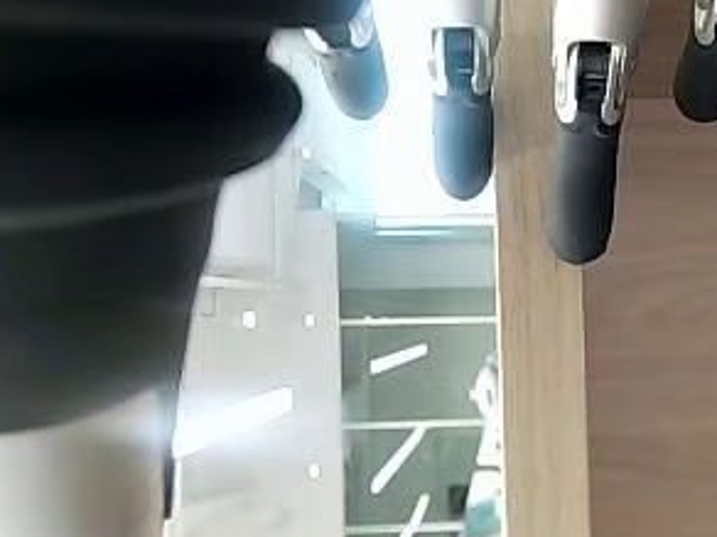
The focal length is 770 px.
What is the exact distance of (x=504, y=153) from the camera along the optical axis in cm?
17.3

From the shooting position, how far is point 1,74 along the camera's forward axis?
57mm

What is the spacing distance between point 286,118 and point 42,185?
0.022 m

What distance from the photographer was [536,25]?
0.176 metres

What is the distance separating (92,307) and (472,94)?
3.73 inches

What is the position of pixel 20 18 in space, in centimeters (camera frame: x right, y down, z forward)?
(-2.2, -1.7, 5.5)

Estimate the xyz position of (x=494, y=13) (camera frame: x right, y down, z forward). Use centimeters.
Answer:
(2.4, -4.4, 13.1)

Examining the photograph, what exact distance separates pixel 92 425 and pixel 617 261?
0.355 metres

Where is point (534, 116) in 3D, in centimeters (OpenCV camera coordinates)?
(4.1, -3.5, 17.4)

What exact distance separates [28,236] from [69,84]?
1.3 centimetres

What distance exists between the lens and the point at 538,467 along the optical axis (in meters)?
0.178

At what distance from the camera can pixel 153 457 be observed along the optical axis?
82 mm

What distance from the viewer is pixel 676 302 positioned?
0.389 meters

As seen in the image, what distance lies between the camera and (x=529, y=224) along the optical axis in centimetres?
17.3

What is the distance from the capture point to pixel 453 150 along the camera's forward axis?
153 millimetres

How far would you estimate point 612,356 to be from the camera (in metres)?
0.388
